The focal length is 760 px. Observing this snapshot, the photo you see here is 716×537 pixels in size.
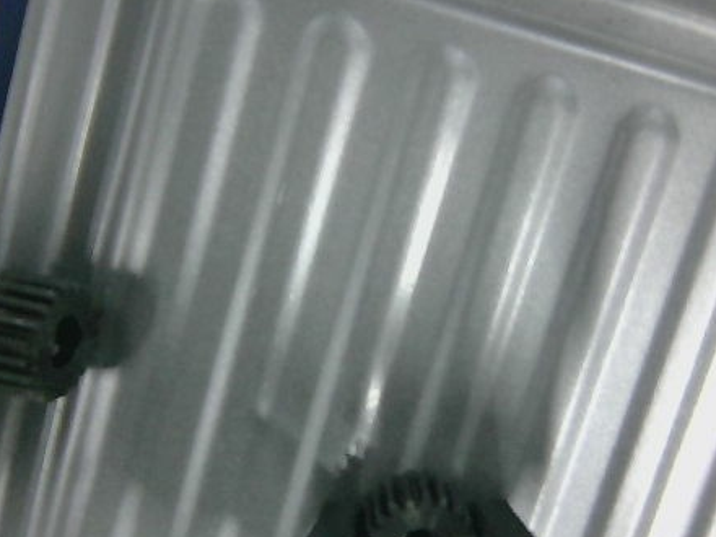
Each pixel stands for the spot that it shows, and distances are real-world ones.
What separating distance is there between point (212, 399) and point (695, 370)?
95 millimetres

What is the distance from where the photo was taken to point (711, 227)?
144 mm

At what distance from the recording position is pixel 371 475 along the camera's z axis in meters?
0.150

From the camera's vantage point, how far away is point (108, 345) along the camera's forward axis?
0.145m

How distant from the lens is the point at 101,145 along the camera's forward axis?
13.9cm

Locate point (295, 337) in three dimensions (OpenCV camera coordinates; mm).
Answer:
(-12, 13, 146)

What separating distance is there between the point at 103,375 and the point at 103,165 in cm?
4.0

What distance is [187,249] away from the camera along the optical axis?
14.3 cm

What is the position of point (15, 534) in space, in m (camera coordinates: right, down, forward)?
(-0.068, 0.053, 0.149)

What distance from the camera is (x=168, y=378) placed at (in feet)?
0.480

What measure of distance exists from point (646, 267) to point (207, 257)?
0.084 metres

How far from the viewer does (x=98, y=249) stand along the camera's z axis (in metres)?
0.142

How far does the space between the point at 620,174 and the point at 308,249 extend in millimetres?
60

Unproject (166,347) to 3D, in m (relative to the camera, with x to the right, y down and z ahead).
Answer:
(-0.037, 0.015, 0.146)

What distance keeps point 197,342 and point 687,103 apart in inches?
4.04

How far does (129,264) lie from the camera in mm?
143

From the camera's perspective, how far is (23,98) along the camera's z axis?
131 millimetres
